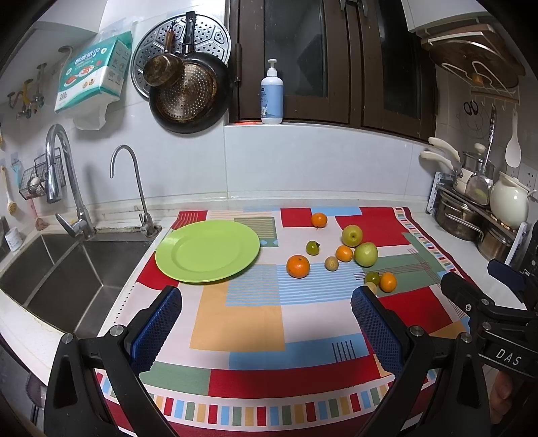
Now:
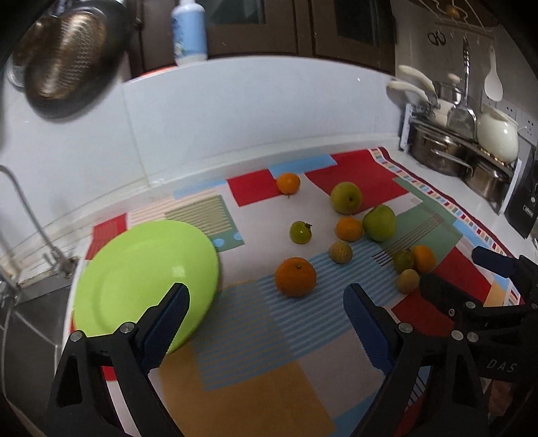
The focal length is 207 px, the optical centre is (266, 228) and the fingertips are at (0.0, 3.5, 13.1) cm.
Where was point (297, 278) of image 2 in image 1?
[297, 264]
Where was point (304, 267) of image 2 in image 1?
[303, 260]
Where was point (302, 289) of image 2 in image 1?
[298, 273]
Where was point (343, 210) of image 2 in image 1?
[347, 243]
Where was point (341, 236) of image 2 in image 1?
[338, 256]
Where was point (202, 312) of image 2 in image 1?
[239, 269]
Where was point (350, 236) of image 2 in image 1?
[344, 258]
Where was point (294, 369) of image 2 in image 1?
[277, 309]
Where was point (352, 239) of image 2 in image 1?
[345, 260]
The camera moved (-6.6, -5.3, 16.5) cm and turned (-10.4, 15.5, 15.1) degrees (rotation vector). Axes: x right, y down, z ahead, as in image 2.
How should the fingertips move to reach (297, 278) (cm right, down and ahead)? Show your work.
Same point in image 1: (297, 264)
Lens distortion: small
With the camera's turn undone = (297, 264) rotated by (10.4, -15.5, -15.1) degrees = (244, 224)
Disparity in y = 224 - 278 = -54 px
Pixels from centre = 224 - 228 = -4 px
Depth = (focal length * move down - pixels from centre * move ahead) / disparity = (207 * (-5.3) - (-4) * 16.5) / (-54) = (-1097.1 - (-66)) / (-54) = -1031.1 / (-54) = 19.1 cm
Right of the camera ~ 2.9 cm
Down from the camera ~ 4.8 cm
Offset = (right, down, depth) - fingertips = (2.9, 4.8, 19.1) - (0.0, 3.5, 13.1) = (2.9, 1.3, 6.0) cm
If I closed now, would that point be between the fingertips? no
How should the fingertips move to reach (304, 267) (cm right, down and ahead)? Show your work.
Same point in image 1: (303, 260)
Lens distortion: small
With the camera's turn undone = (303, 260) rotated by (10.4, -15.5, -15.1) degrees = (249, 219)
Disparity in x = 249 - 304 = -55 px
Pixels from centre = 249 - 266 = -17 px
Depth = (focal length * move right - pixels from centre * move ahead) / disparity = (207 * (-6.6) - (-17) * 16.5) / (-55) = (-1366.2 - (-280.5)) / (-55) = -1085.7 / (-55) = 19.7 cm
Right of the camera = (x - centre x) * depth / focal length = (304 - 266) * 19.7 / 207 = 3.6 cm
Down from the camera = (y - centre y) * depth / focal length = (267 - 228) * 19.7 / 207 = 3.7 cm
Offset = (right, down, depth) - fingertips = (3.6, 3.7, 19.7) - (0.0, 3.5, 13.1) = (3.6, 0.2, 6.6) cm
If I closed now, would that point be between the fingertips? no
